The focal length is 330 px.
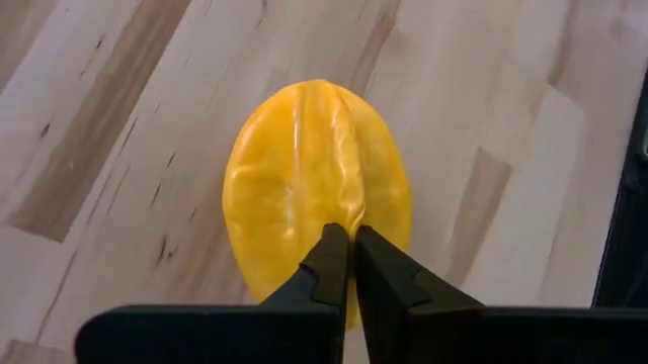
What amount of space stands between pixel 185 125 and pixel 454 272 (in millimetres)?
178

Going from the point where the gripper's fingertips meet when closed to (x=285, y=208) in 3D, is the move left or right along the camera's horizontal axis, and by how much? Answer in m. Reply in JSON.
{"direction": "left", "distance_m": 0.025}

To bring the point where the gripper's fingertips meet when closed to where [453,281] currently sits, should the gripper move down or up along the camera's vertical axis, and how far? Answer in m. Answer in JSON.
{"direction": "down", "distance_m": 0.042}

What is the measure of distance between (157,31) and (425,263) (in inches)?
7.61

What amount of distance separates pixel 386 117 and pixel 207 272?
132mm

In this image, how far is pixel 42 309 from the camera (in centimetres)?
13.5

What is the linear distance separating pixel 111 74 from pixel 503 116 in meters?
0.239

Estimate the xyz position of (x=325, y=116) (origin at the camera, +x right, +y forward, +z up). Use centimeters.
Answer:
(0.0, 11.7, 2.4)

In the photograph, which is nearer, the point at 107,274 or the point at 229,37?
the point at 107,274

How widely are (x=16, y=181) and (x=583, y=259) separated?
349mm

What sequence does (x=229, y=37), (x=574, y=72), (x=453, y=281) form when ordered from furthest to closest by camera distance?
(x=574, y=72)
(x=453, y=281)
(x=229, y=37)

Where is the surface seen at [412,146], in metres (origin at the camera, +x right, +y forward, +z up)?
(0.054, 0.203, 0.024)

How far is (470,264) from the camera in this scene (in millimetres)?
211

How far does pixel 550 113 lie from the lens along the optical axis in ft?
0.808

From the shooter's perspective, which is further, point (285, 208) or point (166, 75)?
point (166, 75)

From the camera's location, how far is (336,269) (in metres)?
0.073

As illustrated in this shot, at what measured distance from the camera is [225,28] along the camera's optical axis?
0.170 metres

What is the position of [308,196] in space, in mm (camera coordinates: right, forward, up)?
(-6, 114, -4)

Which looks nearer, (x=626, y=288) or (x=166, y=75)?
(x=166, y=75)

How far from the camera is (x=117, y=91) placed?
0.151 meters

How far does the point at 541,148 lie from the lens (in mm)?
241

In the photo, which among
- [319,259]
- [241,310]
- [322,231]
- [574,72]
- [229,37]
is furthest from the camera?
[574,72]

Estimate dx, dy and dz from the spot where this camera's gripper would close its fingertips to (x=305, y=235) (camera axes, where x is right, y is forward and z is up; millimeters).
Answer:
(-17, 3, 2)

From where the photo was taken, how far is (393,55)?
20.3 centimetres

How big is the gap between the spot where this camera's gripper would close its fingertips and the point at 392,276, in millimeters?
41

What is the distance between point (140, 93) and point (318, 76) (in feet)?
0.299

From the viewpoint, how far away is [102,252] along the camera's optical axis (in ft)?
0.474
